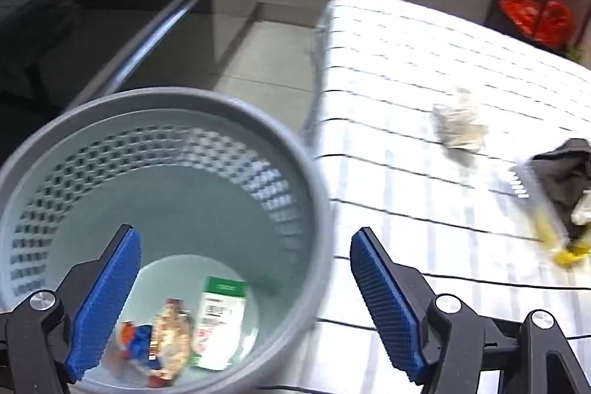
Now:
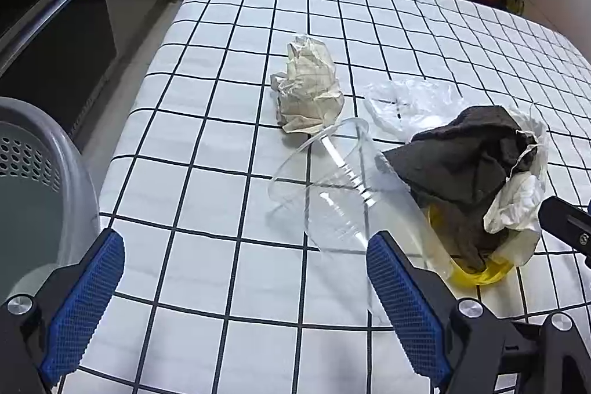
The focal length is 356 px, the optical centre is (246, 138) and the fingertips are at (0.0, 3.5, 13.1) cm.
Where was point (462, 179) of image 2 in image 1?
[561, 187]
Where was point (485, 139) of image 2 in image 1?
[578, 160]
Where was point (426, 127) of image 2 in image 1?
[538, 151]
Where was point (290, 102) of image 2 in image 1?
[455, 126]
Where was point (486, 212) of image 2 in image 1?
[574, 210]
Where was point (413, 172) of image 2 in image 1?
[534, 180]
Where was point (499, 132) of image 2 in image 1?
[585, 156]
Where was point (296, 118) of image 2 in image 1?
[459, 137]
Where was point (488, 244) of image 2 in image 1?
[574, 233]
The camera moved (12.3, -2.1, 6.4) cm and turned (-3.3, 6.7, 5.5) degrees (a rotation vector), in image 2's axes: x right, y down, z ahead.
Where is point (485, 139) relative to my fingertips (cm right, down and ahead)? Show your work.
In image 1: (578, 160)
Lens distortion: too large to triangulate
Depth by eye ≈ 18.1 cm
Right of the camera ≈ 14.5 cm
Down from the camera ≈ 0.0 cm
From the fingertips = (right, down, depth) - fingertips = (14.5, 0.0, 18.1) - (0.0, 3.5, 13.1) = (14.5, -3.5, 5.0) cm
Would the fingertips close on that exact spot? no
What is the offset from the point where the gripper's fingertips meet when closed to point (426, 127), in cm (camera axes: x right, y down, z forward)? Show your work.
In image 1: (538, 151)
Lens distortion: too large to triangulate
Depth by eye ≈ 26.8 cm
Right of the camera ≈ 14.9 cm
Down from the camera ≈ -0.9 cm
From the fingertips = (right, down, depth) - fingertips = (14.9, -0.9, 26.8) - (0.0, 3.5, 13.1) = (14.9, -4.4, 13.7) cm
Would the fingertips close on that exact spot? no
